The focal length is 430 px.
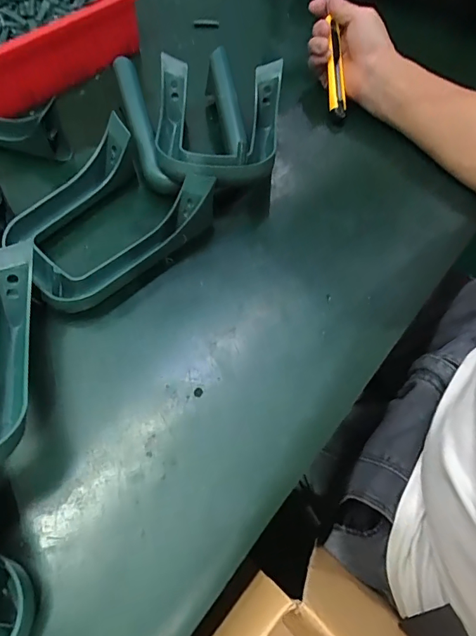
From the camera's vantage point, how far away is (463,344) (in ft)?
1.328

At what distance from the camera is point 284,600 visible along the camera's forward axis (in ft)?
0.889

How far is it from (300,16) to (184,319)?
565 millimetres

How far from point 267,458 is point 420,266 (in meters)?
0.222

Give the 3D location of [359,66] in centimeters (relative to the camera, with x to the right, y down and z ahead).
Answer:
(13.3, -27.7, 46.8)

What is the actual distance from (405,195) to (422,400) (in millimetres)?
209

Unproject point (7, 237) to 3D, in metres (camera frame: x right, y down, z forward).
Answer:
(-0.193, -0.067, 0.357)

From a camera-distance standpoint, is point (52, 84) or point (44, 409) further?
point (52, 84)

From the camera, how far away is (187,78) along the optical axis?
0.459m

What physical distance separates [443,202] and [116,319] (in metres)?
0.337

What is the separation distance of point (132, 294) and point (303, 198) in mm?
202

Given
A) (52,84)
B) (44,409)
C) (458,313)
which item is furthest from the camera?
(52,84)

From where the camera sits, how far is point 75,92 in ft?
1.547

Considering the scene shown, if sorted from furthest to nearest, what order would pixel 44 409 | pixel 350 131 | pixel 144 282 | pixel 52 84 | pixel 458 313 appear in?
pixel 52 84, pixel 350 131, pixel 458 313, pixel 144 282, pixel 44 409

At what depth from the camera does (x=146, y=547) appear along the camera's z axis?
284 mm

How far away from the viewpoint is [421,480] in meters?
0.376

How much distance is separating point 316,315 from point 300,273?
0.050m

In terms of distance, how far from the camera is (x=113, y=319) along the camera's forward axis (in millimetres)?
354

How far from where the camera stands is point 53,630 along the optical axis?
0.253 meters

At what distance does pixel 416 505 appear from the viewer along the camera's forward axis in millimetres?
371

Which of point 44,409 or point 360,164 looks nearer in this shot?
point 44,409

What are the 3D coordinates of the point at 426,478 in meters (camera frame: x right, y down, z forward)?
(0.157, 0.133, 0.368)

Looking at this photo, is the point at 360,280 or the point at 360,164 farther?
the point at 360,164
